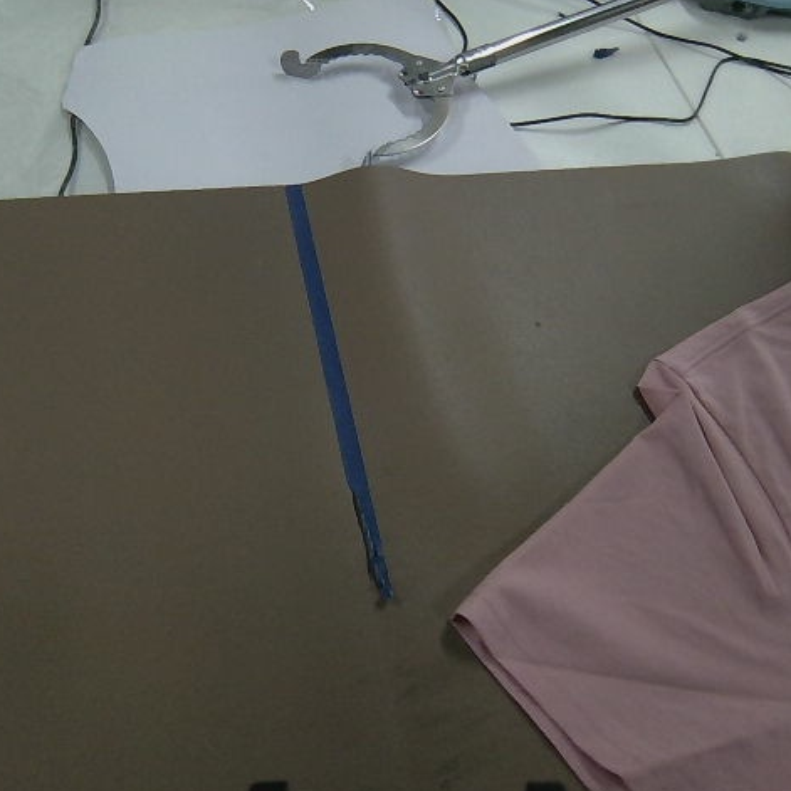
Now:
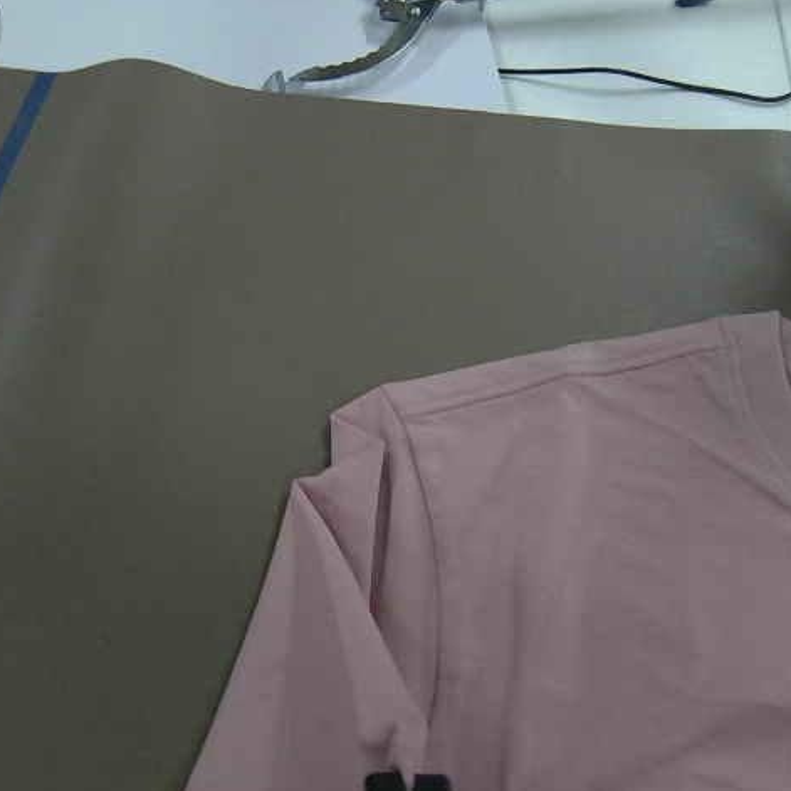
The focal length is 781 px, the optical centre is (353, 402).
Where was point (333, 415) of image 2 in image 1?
[639, 385]
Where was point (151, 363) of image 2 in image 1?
[508, 380]
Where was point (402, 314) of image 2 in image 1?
[636, 312]
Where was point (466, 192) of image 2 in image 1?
[625, 224]
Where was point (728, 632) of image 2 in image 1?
out of view
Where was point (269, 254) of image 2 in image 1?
[534, 290]
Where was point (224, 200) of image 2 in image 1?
[482, 259]
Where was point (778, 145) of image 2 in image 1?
[777, 161]
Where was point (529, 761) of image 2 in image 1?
out of view
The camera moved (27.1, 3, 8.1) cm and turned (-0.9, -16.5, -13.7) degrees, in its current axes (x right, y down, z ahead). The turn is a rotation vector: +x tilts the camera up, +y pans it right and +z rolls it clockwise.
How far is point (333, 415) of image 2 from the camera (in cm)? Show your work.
Match in image 1: (639, 385)
Lens distortion: small
With the camera's turn undone = (639, 385) rotated by (0.9, 16.5, 13.7) degrees = (927, 479)
Shift in x = 927 − 333 = 594 px
Pixels from centre = 927 − 353 = 574 px
Depth = (focal length × move right − pixels from centre × move ahead) / shift = (781 × 27.1 − 574 × 8.1) / 594 = (21165.1 − 4649.4) / 594 = 16515.7 / 594 = 27.8 cm
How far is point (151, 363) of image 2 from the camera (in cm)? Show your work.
Match in image 1: (508, 380)
Lens distortion: small
With the camera's turn undone = (508, 380) rotated by (0.9, 16.5, 13.7) degrees = (764, 435)
Shift in x = 764 − 151 = 613 px
Pixels from centre = 764 − 353 = 411 px
Depth = (focal length × move right − pixels from centre × move ahead) / shift = (781 × 27.1 − 411 × 8.1) / 613 = (21165.1 − 3329.1) / 613 = 17836 / 613 = 29.1 cm
